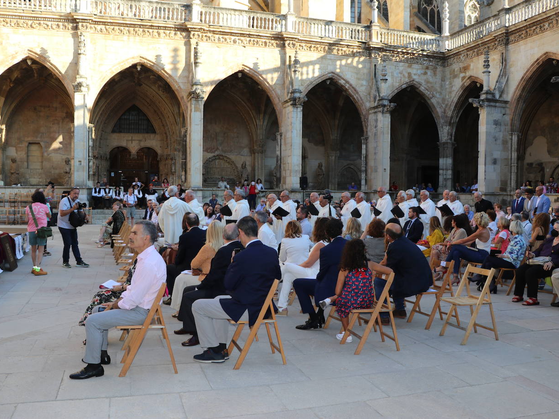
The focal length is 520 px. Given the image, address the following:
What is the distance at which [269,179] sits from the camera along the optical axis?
2787cm

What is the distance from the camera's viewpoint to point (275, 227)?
478 inches

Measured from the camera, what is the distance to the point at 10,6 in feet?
64.5

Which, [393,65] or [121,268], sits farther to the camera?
[393,65]

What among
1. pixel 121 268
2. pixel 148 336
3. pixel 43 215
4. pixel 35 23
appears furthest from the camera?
pixel 35 23

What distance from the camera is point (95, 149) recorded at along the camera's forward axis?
82.7 feet

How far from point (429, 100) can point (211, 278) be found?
70.6 ft

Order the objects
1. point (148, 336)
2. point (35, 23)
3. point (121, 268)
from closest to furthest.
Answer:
point (148, 336) < point (121, 268) < point (35, 23)

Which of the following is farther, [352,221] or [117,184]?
[117,184]

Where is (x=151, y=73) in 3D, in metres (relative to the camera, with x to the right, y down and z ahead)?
(-5.95, -6.33, 24.01)

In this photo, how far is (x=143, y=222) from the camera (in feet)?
16.3

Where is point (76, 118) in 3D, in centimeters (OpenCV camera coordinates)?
(-803, -361, 2036)

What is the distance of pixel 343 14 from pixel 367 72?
5464 mm

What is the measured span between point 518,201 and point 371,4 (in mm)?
19030

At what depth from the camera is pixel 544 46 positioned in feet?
63.2

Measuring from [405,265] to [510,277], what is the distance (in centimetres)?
367

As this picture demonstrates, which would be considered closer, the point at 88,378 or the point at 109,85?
the point at 88,378

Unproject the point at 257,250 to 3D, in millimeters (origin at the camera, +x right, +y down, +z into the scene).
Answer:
(-215, 400, 5037)

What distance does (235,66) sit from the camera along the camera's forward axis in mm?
22026

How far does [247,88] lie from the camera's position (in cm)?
2612

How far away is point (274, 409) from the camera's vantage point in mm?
3961

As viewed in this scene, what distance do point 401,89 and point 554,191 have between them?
8003mm

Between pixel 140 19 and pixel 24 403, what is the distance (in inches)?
759
